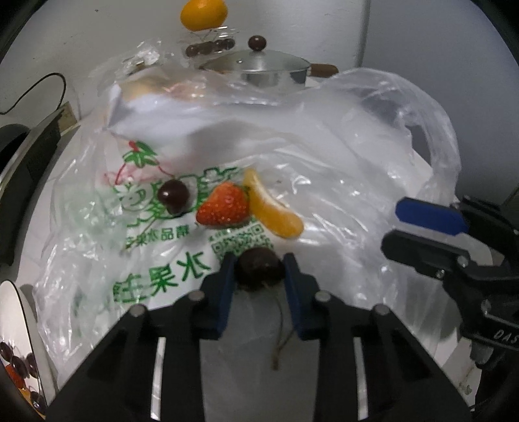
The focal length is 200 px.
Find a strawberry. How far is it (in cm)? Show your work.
Location: (224, 206)
Opposite edges: (199, 206), (249, 201)
Size in pixels = √((249 - 199)² + (206 - 201)²) = 50 px
True size ≈ 3.5 cm
Depth = focal length × true size / size in pixels = 200 × 3.5 / 50 = 14.0 cm
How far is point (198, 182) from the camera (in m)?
0.169
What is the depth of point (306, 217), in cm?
15.1
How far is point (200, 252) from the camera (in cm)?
13.9
